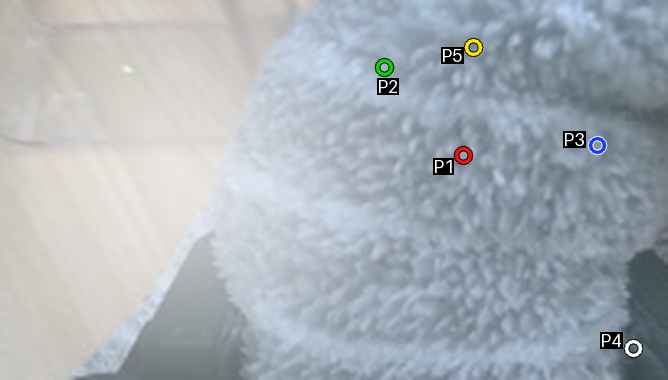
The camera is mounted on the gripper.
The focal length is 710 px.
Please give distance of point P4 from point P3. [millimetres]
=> That's roughly 22 millimetres.
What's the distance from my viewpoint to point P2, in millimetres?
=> About 72 millimetres.
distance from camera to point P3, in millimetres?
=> I'd estimate 69 millimetres.
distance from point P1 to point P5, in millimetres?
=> I get 10 millimetres.
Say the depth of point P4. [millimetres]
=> It's roughly 74 millimetres from the lens.
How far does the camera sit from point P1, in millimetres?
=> About 68 millimetres.
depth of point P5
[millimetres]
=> Somewhere near 68 millimetres.
